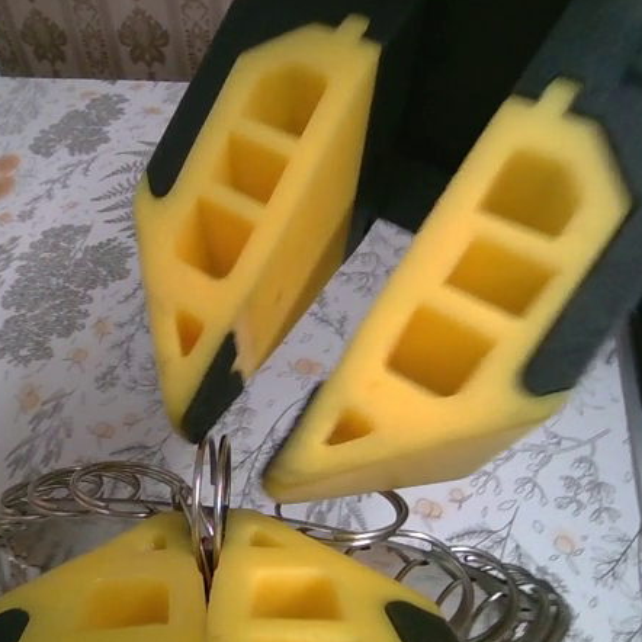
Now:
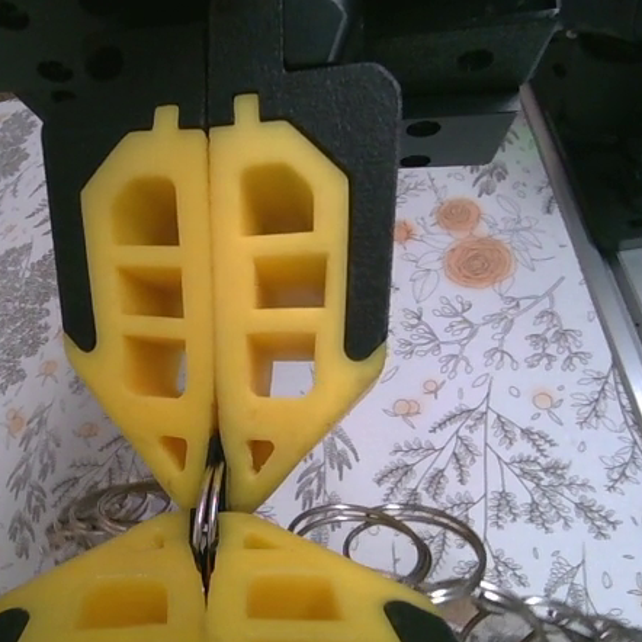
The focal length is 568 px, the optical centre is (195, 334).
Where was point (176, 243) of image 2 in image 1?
moved
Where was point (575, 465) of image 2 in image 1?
[583, 618]
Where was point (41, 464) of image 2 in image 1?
[46, 449]
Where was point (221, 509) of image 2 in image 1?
moved
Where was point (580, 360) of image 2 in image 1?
[608, 517]
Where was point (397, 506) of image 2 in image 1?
hidden
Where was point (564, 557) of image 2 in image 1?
out of view
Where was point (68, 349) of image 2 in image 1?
moved
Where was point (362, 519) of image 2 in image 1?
hidden
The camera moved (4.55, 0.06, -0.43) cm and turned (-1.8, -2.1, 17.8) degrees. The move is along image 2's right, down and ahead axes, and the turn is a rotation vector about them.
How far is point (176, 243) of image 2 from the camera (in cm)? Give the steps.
Match in image 1: it moved, so can't triangulate
Estimated depth ~ 10.3 cm
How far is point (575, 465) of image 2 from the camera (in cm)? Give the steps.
Match in image 1: (583, 618)
Lens distortion: small
With the camera's turn undone = (583, 618) rotated by (1.8, 2.1, -17.8) degrees = (677, 467)
Disparity in x = 677 - 575 = 102 px
Pixels from centre = 677 - 195 = 482 px
Depth = (focal length * move right - pixels from centre * move ahead) / disparity = (568 * 4.55 - 482 * (-0.43)) / 102 = (2584.4 - (-207.26)) / 102 = 2791.66 / 102 = 27.4 cm
